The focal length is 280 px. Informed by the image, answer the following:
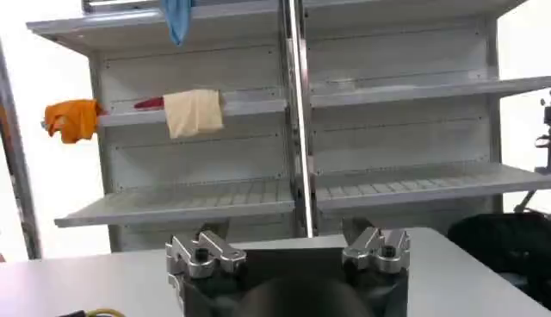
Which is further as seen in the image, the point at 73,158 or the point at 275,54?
the point at 73,158

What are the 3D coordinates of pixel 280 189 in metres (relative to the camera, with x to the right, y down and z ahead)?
(0.012, 0.113, 1.207)

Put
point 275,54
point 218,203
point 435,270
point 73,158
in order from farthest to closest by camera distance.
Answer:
point 73,158 → point 275,54 → point 218,203 → point 435,270

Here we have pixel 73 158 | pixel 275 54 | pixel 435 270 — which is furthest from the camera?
pixel 73 158

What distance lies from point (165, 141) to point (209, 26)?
58.2 centimetres

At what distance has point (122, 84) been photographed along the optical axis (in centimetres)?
136.2

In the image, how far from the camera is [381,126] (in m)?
1.385

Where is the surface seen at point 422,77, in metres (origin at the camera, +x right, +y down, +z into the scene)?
(0.720, -0.424, 1.387)

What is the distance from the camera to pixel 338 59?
4.495 feet

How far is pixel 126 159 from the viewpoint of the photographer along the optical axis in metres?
1.380

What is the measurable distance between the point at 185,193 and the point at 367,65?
1.057 meters

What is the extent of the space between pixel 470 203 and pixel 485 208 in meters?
0.091

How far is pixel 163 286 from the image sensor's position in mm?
438

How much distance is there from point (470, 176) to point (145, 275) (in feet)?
4.042

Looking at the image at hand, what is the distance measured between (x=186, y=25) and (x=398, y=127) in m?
1.050

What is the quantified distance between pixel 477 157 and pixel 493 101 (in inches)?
11.27

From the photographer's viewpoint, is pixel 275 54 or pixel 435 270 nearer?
pixel 435 270

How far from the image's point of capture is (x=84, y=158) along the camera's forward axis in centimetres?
159.5

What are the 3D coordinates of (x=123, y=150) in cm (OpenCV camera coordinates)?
(-75.7, -6.0, 137.4)

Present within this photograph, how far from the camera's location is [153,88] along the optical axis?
136.4 cm

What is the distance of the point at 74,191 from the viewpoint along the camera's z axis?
64.86 inches

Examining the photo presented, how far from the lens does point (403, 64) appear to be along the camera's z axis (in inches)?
54.41
